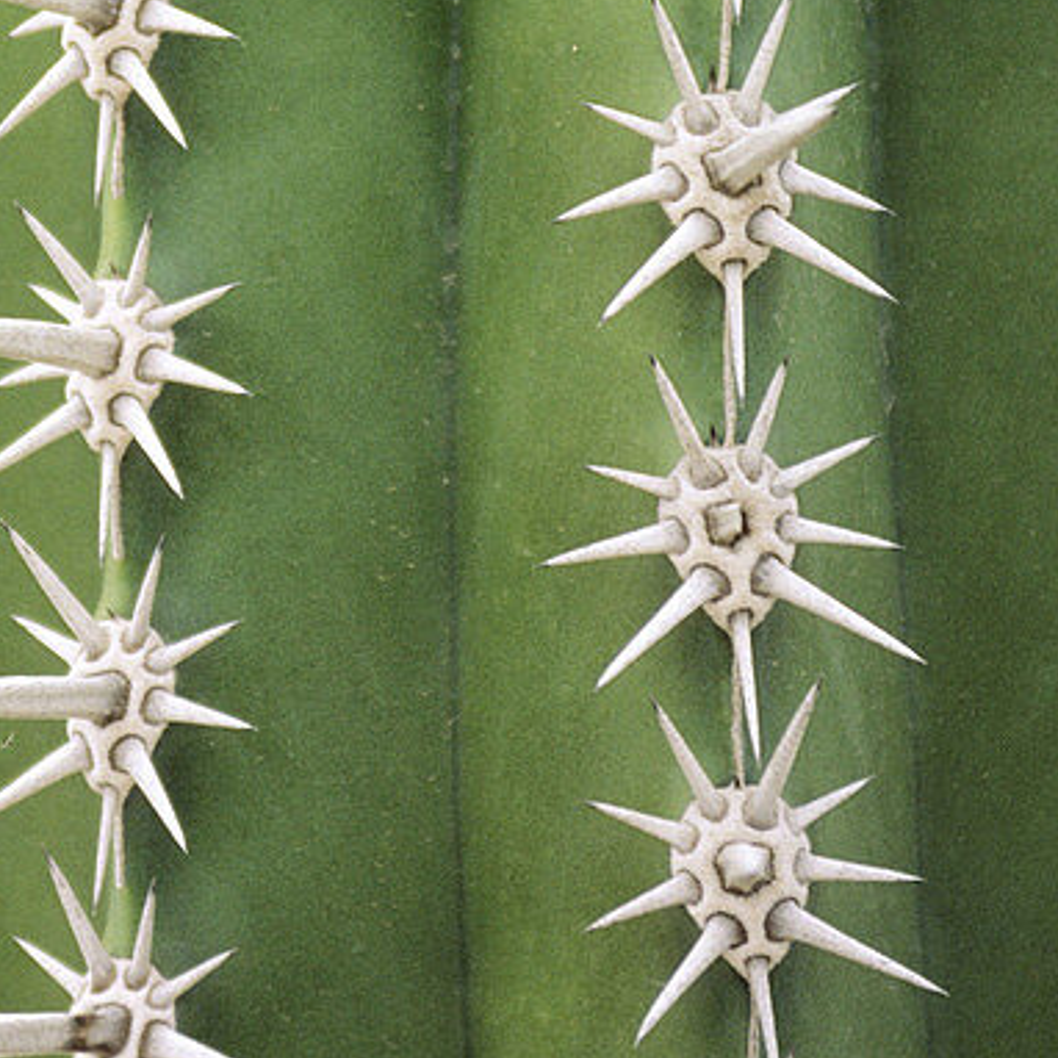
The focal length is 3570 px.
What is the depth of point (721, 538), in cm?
28.0
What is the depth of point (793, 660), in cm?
28.6
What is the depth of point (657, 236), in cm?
28.5
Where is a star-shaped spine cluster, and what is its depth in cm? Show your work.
Location: (732, 541)
Endpoints: (657, 358), (765, 740)
Size in the image = √((765 − 657)² + (740 − 358)²) = 397 px
Actual size ≈ 3.1 cm
Depth = focal length × actual size / size in the image = 3570 × 3.1 / 397 = 27.9 cm
